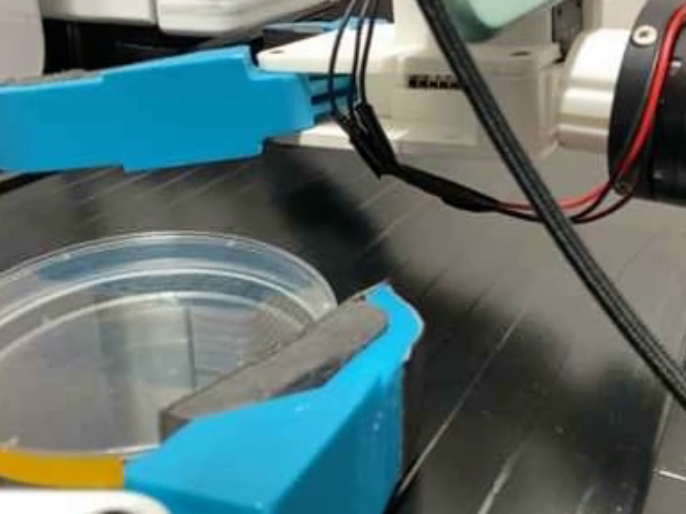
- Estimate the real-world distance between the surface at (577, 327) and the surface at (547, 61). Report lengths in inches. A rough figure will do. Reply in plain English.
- The distance separating the surface at (577, 327) and the surface at (547, 61) is roughly 3 inches.
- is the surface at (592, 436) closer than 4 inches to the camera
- No.
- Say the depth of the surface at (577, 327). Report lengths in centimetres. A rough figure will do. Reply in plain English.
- In this image, the depth of the surface at (577, 327) is roughly 22 centimetres.
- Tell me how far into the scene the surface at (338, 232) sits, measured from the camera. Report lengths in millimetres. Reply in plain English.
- The surface at (338, 232) is at a depth of 280 millimetres.
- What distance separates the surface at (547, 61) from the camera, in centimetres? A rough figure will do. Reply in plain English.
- The depth of the surface at (547, 61) is 20 centimetres.
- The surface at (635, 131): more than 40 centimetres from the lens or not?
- No.
